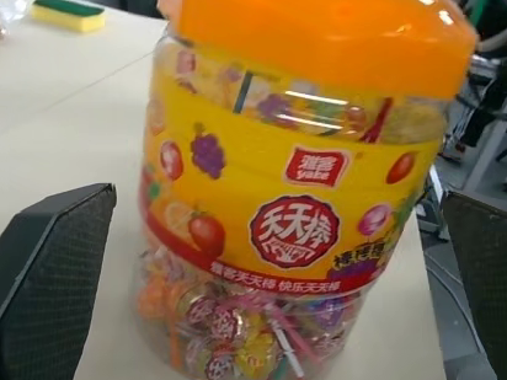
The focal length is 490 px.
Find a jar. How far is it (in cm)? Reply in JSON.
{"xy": [310, 67], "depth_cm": 13.7}
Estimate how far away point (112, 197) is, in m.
0.10
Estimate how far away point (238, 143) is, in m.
0.15
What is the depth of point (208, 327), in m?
0.20
